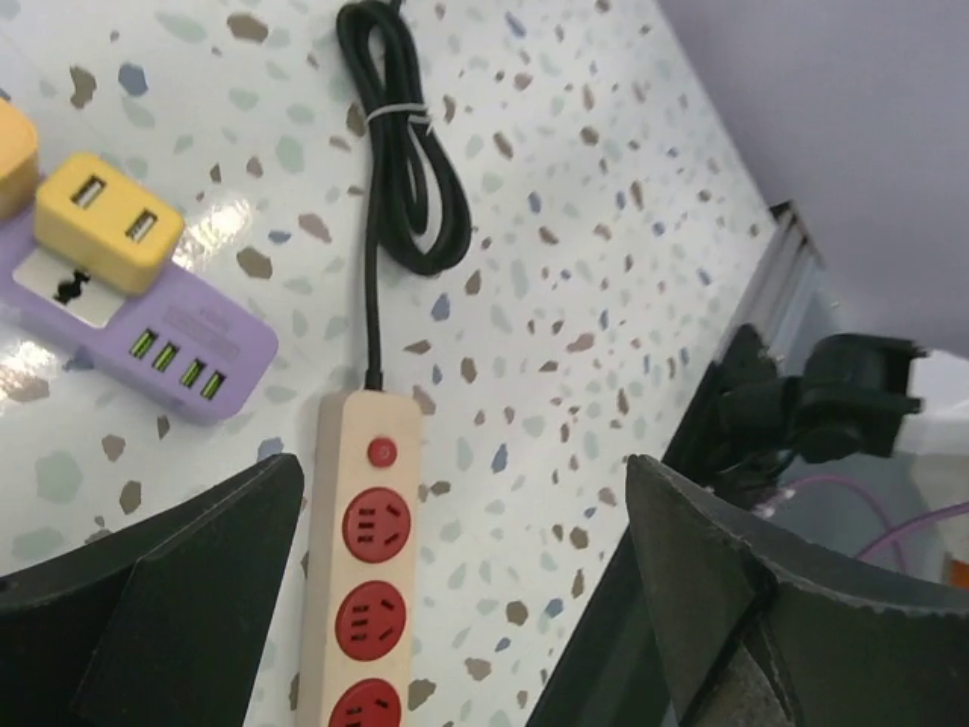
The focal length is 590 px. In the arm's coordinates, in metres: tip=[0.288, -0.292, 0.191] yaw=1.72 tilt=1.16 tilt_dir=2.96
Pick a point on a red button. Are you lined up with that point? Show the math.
Red button: pixel (382, 453)
Where the gripper would land, going straight down: (259, 478)
Gap right in the picture ~ 0.051 m
Gap up in the picture ~ 0.012 m
Picture right, in the arm's axes = (cos(yaw), sin(yaw)) = (cos(1.72), sin(1.72)) = (-0.149, 0.989)
Picture up, in the arm's axes = (-sin(yaw), cos(yaw)) = (-0.989, -0.149)
Move = gap right * picture right + gap up * picture up = 0.051 * (-0.149, 0.989) + 0.012 * (-0.989, -0.149) = (-0.019, 0.049) m
Goal = tip + move = (0.288, -0.292) + (-0.019, 0.049) = (0.269, -0.243) m
Length of the move = sqrt((-0.019)**2 + 0.049**2) = 0.053 m
Lined up (within 0.02 m)? 0.053 >= 0.02, so no
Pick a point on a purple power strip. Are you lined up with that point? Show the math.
Purple power strip: pixel (214, 333)
Where the gripper would land, going straight down: (259, 478)
Gap right in the picture ~ -0.032 m
Gap up in the picture ~ 0.060 m
Picture right, in the arm's axes = (cos(yaw), sin(yaw)) = (cos(1.72), sin(1.72)) = (-0.149, 0.989)
Picture up, in the arm's axes = (-sin(yaw), cos(yaw)) = (-0.989, -0.149)
Move = gap right * picture right + gap up * picture up = -0.032 * (-0.149, 0.989) + 0.060 * (-0.989, -0.149) = (-0.055, -0.041) m
Goal = tip + move = (0.288, -0.292) + (-0.055, -0.041) = (0.233, -0.333) m
Length of the move = sqrt((-0.055)**2 + (-0.041)**2) = 0.069 m
Lined up (within 0.02 m)? 0.069 >= 0.02, so no
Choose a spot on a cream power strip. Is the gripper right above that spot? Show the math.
Cream power strip: pixel (355, 670)
Where the gripper would land, going straight down: (259, 478)
Gap right in the picture ~ 0.043 m
Gap up in the picture ~ -0.089 m
Picture right, in the arm's axes = (cos(yaw), sin(yaw)) = (cos(1.72), sin(1.72)) = (-0.149, 0.989)
Picture up, in the arm's axes = (-sin(yaw), cos(yaw)) = (-0.989, -0.149)
Move = gap right * picture right + gap up * picture up = 0.043 * (-0.149, 0.989) + (-0.089) * (-0.989, -0.149) = (0.082, 0.056) m
Goal = tip + move = (0.288, -0.292) + (0.082, 0.056) = (0.370, -0.236) m
Length of the move = sqrt(0.082**2 + 0.056**2) = 0.099 m
Lined up (within 0.02 m)? 0.099 >= 0.02, so no
